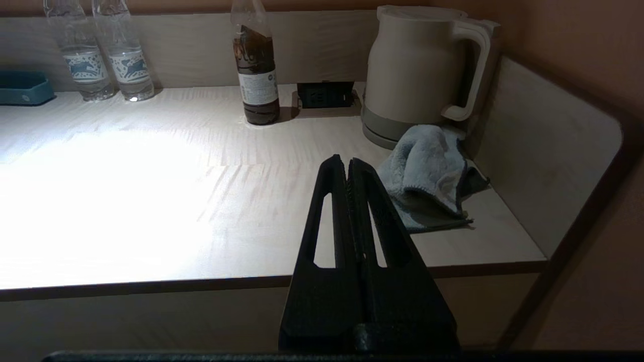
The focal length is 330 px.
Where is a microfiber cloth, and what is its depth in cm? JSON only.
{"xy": [428, 177], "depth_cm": 36.6}
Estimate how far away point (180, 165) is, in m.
0.492
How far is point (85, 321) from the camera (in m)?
0.348
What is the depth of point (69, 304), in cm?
33.3
